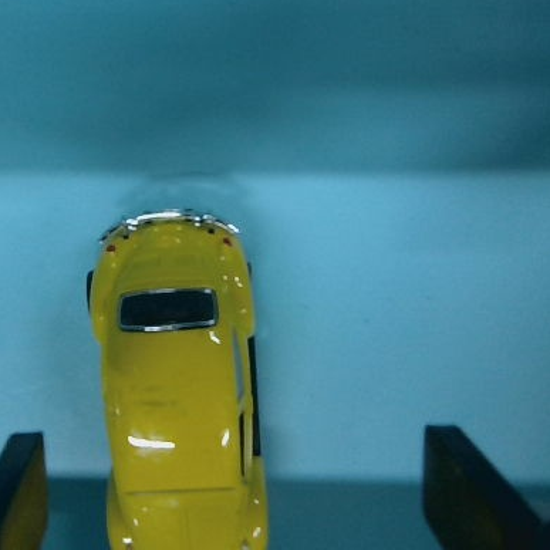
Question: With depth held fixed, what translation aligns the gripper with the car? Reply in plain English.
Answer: 1.5 centimeters left and 2.8 centimeters up, roughly.

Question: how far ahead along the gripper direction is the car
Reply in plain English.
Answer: Looks like 2.4 centimeters.

